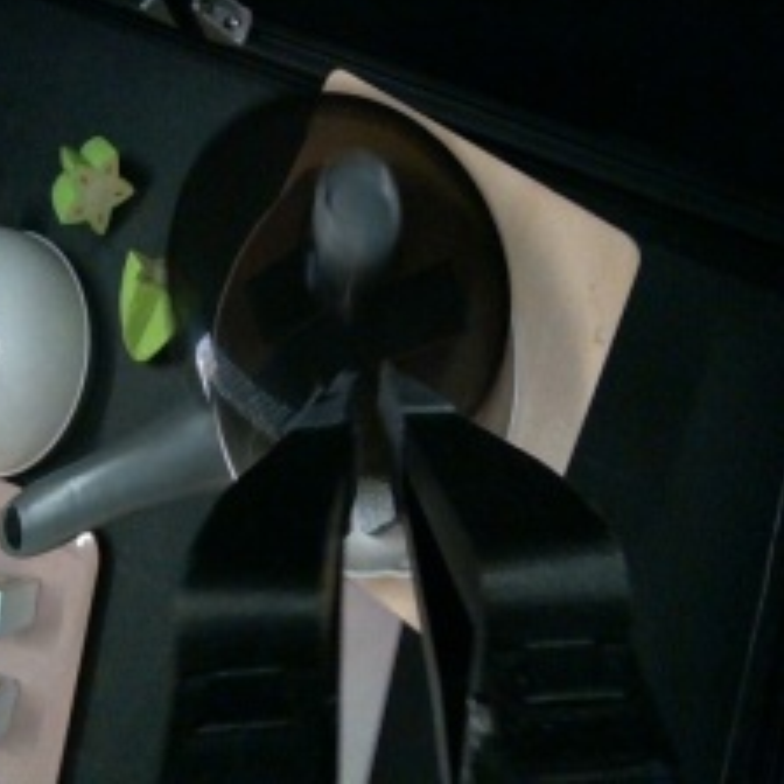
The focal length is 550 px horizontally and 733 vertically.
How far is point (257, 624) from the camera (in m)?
0.070
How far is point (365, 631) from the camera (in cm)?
27.3
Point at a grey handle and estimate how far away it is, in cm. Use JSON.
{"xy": [180, 453], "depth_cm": 21.4}
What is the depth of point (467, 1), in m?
0.286
